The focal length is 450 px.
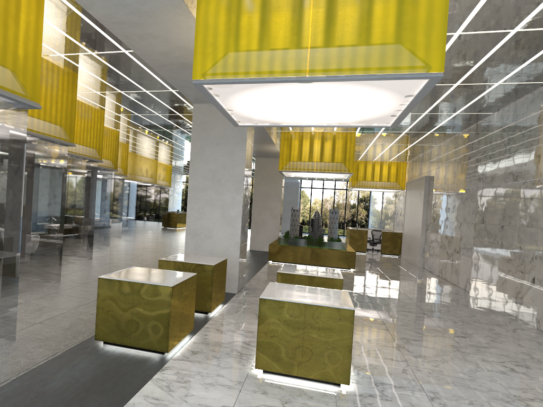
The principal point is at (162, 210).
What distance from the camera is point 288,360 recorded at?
254 inches

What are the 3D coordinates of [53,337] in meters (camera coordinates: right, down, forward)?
(-1.86, 2.19, 7.76)

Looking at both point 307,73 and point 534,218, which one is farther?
point 534,218

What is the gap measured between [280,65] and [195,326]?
5.33m

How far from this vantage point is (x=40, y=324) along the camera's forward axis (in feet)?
27.9

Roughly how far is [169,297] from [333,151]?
1476cm

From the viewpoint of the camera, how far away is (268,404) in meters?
5.67

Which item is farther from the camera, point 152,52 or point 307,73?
point 152,52

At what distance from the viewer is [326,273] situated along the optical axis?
9628 millimetres

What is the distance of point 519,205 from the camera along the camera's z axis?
1211 cm

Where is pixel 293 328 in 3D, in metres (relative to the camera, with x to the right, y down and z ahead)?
(1.87, 1.68, 6.43)

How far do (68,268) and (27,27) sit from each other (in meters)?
9.61

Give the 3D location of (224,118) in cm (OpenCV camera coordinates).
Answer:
(179, -262, 1289)

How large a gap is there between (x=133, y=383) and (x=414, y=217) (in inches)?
903

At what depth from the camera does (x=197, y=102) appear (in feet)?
42.6

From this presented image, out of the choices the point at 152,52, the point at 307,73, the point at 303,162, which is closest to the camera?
the point at 307,73

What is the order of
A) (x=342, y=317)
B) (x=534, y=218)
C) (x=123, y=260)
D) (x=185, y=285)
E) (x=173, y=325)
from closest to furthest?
(x=342, y=317)
(x=173, y=325)
(x=185, y=285)
(x=534, y=218)
(x=123, y=260)

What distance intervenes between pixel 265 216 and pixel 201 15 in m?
20.7

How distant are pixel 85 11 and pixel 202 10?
308 centimetres

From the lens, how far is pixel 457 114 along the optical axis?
48.4ft

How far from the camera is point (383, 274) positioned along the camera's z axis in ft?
61.9

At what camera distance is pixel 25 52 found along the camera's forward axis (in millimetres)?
7072
